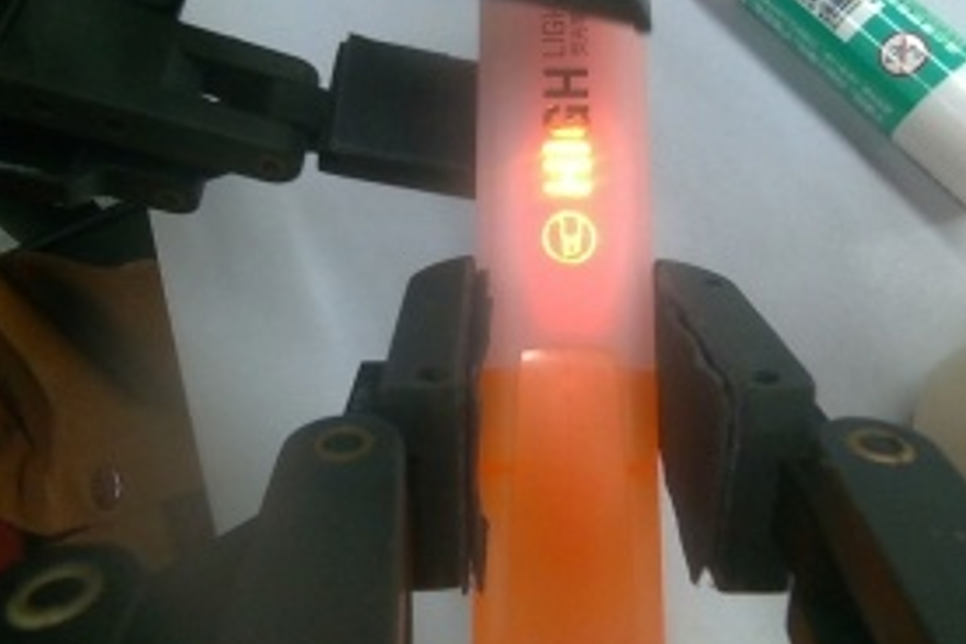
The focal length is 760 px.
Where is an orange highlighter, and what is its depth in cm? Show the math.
Pixel: (565, 628)
Opposite edges: (491, 346), (649, 346)
Apparent size = 649 - 491 = 158 px
Actual size ~ 1.7 cm
Distance = focal length * actual size / apparent size = 760 * 1.7 / 158 = 8.2 cm
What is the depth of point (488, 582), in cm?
8.0
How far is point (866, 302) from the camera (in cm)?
17.5
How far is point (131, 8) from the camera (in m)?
0.12
